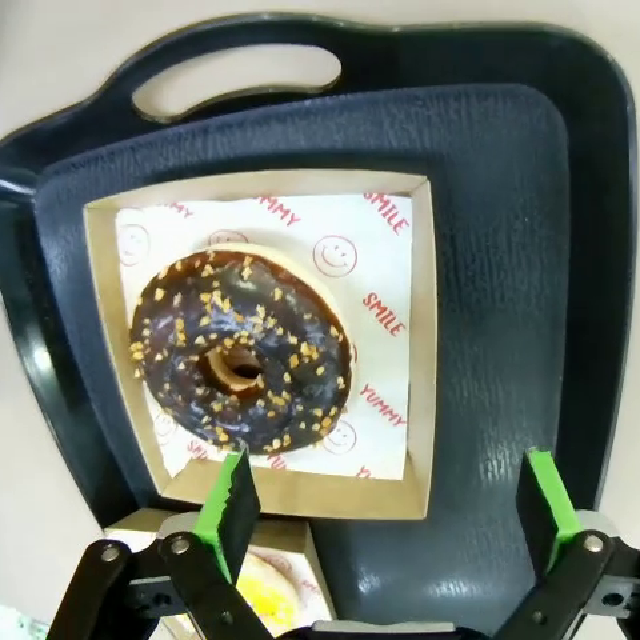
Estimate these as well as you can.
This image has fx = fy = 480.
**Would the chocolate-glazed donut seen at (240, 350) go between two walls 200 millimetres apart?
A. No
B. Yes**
B

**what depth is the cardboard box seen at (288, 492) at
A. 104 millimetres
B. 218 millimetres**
B

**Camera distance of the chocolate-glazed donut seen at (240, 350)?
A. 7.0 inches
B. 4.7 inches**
A

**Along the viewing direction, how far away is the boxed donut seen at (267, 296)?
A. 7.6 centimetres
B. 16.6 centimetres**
B

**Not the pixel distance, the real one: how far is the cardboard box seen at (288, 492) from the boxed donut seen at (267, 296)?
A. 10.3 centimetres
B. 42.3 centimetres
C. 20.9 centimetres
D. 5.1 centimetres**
A

